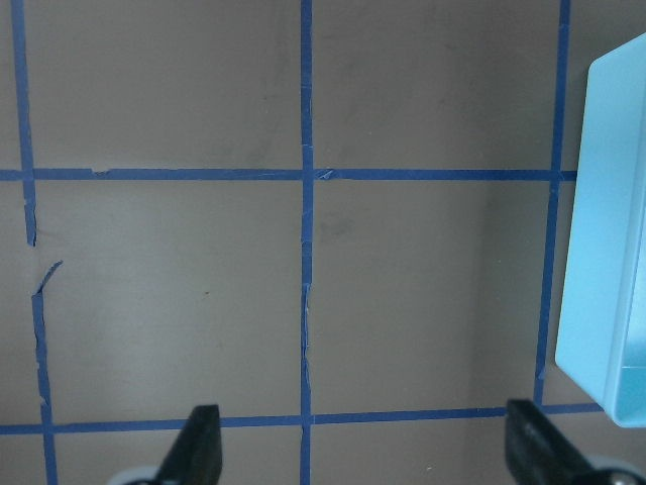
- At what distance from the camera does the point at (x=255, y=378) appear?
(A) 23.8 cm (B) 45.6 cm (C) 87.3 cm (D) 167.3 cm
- B
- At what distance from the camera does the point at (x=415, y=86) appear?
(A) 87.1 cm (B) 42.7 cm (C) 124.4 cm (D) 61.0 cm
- B
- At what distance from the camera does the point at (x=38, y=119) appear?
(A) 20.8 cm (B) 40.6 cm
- B
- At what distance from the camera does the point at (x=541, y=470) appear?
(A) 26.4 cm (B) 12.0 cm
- B
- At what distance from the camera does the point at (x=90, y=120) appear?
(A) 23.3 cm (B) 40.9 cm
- B
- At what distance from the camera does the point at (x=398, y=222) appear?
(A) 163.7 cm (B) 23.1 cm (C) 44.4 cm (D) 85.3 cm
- C
